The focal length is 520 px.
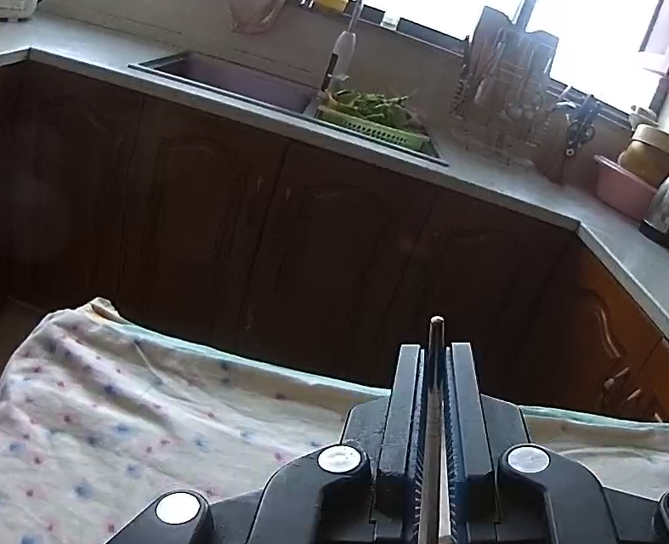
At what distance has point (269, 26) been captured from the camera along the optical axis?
149.0cm

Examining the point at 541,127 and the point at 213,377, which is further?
the point at 541,127

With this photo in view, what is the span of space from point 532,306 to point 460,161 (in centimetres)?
41.7

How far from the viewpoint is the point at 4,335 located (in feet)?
4.078

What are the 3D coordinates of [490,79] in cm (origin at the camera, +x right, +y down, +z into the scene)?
(43.4, -55.0, 138.1)

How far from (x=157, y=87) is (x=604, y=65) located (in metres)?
1.559

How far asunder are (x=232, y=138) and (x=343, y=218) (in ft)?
1.020

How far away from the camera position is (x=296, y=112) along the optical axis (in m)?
1.269

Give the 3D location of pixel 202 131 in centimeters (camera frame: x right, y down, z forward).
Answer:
(-30.1, -30.4, 111.7)

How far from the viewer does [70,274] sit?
51.37 inches

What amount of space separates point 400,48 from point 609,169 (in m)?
0.766

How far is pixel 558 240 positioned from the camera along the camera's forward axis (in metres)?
1.189

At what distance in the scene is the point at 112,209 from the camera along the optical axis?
47.84 inches

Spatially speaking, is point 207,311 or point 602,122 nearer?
point 207,311

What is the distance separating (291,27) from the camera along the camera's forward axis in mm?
1486

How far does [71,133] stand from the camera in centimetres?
112.5

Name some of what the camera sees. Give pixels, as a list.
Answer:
- slim pale metal chopstick [431, 484]

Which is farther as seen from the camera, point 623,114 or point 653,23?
point 623,114
